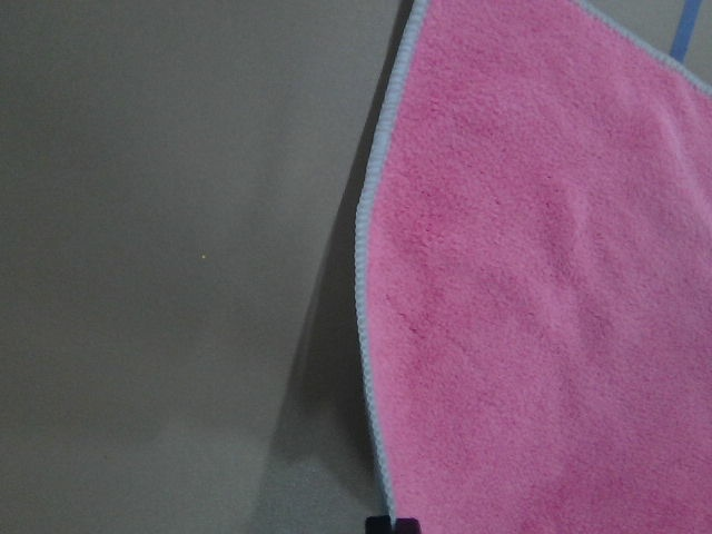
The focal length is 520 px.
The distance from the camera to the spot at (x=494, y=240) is 21.4cm.
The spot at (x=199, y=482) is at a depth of 18.1cm.
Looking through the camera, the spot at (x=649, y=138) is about 24.7cm away.
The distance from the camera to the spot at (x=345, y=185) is 19.5cm.
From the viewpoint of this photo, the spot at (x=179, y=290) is 17.5cm away.
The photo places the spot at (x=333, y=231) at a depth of 19.4cm.
